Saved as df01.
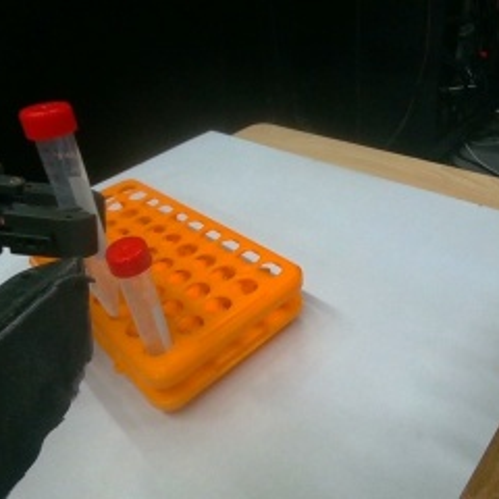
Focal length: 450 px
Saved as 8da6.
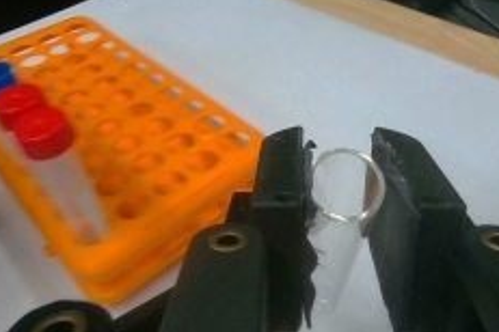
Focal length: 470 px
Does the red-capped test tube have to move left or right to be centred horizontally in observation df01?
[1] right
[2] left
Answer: 1
